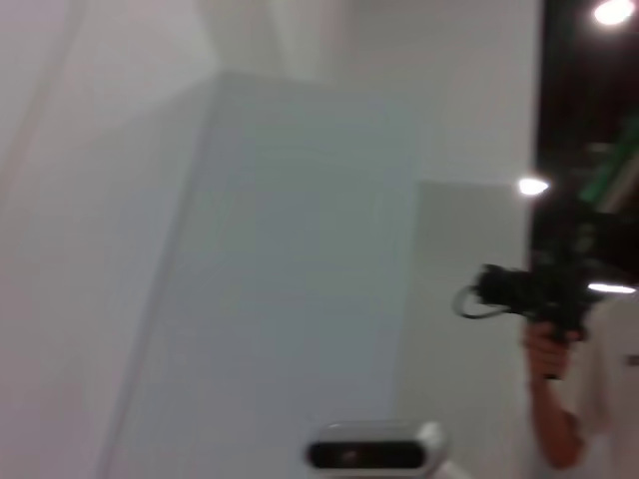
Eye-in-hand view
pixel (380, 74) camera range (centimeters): 216.5
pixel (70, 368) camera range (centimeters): 74.2
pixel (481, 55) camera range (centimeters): 215.2
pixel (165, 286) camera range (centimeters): 94.7
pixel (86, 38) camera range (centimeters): 70.5
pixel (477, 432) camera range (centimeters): 169.8
